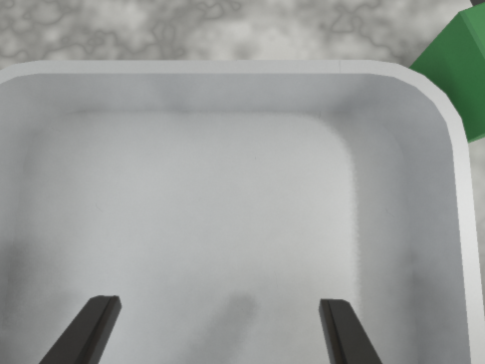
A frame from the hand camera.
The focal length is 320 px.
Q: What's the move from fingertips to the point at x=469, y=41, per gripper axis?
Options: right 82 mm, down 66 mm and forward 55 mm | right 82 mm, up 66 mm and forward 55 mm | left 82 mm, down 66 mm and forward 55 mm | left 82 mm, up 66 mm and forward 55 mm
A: right 82 mm, up 66 mm and forward 55 mm
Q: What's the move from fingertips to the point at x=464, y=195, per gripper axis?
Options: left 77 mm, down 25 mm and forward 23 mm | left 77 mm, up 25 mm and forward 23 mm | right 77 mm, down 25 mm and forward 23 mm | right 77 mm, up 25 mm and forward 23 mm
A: right 77 mm, up 25 mm and forward 23 mm
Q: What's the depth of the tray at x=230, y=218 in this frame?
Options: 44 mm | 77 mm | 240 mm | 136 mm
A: 136 mm
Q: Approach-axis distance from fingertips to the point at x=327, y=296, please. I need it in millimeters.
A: 24 mm.
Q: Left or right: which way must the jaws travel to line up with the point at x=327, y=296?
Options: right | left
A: right
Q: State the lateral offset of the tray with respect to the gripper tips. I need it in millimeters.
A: Right 1 mm.
